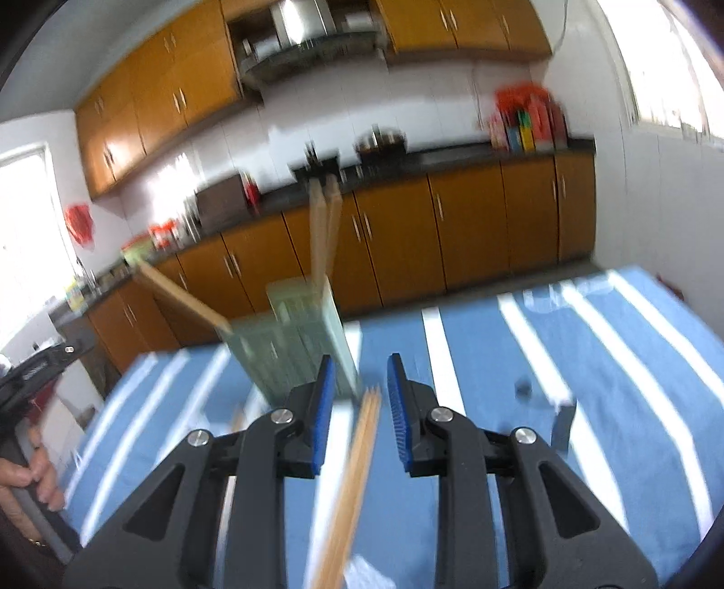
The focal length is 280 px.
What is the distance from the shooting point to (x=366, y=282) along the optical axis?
1522 millimetres

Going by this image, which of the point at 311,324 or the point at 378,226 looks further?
the point at 378,226

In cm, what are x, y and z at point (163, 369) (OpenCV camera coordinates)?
(-44.3, 16.6, 49.3)

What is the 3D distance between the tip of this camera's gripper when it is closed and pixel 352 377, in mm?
213

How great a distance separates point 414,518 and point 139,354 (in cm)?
184.6

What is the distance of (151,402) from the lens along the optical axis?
0.401 m

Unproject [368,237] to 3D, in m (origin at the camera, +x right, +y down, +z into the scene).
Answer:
(0.040, -0.295, 1.395)

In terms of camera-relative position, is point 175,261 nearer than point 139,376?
No

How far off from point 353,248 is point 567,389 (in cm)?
126.2

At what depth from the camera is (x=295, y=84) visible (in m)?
1.443

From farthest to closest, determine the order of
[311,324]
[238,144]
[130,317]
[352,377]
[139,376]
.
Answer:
1. [238,144]
2. [130,317]
3. [139,376]
4. [352,377]
5. [311,324]

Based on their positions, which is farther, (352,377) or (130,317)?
(130,317)

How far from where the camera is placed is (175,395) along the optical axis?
1.344 ft

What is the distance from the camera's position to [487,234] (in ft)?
4.522

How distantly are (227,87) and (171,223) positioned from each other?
116.4 centimetres

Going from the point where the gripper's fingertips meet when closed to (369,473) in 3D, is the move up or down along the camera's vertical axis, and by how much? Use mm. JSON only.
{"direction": "down", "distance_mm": 142}

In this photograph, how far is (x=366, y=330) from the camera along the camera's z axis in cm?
45.6

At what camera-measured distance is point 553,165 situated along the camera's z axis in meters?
1.157

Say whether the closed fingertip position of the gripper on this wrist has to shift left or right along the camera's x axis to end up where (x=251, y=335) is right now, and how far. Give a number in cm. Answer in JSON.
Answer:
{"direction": "left", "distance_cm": 11.4}

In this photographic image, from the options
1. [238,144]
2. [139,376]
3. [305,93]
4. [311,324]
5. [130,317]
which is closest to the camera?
[311,324]

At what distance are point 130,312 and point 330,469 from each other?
1.776 metres

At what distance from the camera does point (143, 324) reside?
55.39 inches

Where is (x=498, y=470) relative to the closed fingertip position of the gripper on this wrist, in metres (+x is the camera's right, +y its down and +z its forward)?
(0.039, 0.014, -0.068)

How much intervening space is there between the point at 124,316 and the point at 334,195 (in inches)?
57.62

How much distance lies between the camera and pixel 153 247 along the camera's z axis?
176.2 cm

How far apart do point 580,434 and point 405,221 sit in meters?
1.272

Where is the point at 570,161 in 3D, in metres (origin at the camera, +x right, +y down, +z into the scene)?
(1.217, -0.779, 1.129)
